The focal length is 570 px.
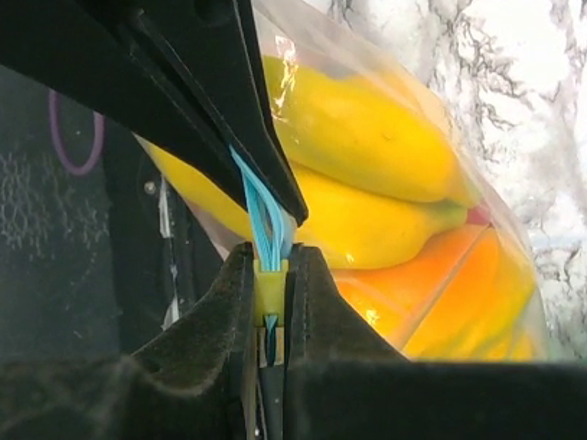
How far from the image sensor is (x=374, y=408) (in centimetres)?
3.2

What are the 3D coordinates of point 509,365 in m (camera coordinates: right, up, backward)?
(0.013, -0.009, -0.033)

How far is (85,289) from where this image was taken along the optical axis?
550mm

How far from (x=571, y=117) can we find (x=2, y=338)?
0.564 metres

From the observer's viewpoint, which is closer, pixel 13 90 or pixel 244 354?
pixel 244 354

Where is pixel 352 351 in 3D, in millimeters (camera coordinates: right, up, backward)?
(8, -18, -79)

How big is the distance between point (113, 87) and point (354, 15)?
1.364ft

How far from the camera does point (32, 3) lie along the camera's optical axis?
0.091 m

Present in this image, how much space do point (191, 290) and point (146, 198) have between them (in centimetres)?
9.7

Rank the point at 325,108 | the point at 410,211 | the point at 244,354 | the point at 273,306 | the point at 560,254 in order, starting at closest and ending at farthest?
the point at 244,354, the point at 273,306, the point at 325,108, the point at 410,211, the point at 560,254

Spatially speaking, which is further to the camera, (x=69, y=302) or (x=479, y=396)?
(x=69, y=302)

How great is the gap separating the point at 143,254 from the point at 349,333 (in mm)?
473

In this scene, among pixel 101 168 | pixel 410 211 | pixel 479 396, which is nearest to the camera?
pixel 479 396

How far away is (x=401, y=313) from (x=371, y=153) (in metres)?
0.065

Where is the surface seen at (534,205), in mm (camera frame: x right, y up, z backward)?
(191, 12, -442)

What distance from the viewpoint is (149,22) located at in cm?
10.8

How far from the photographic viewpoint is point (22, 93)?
0.583m

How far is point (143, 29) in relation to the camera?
0.110 m

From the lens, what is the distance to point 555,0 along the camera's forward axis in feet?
1.453

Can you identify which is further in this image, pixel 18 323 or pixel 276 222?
pixel 18 323

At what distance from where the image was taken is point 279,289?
126mm

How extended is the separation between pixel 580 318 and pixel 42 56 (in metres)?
0.434

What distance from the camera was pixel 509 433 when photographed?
31 mm
